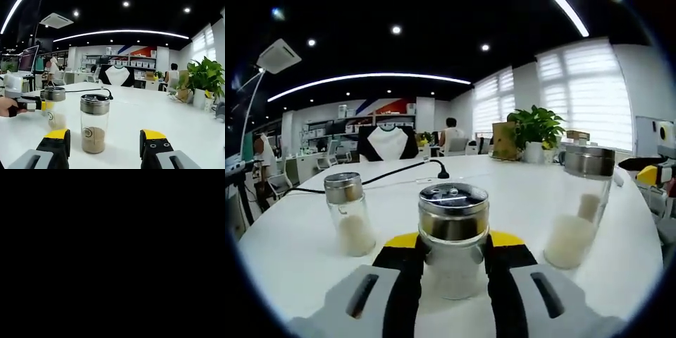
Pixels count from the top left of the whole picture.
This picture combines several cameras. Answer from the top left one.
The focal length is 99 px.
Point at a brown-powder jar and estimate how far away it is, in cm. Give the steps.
Pixel: (94, 123)
Endpoints: (80, 123), (107, 124)
Size in pixels = sqrt((107 - 80)^2 + (124 - 123)^2) = 27 px
Physical size: about 4.8 cm
Distance = focal length * physical size / size in pixels = 99 * 4.8 / 27 = 17.6 cm
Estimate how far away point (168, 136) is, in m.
0.225
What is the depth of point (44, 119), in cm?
27.6
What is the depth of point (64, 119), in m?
0.222
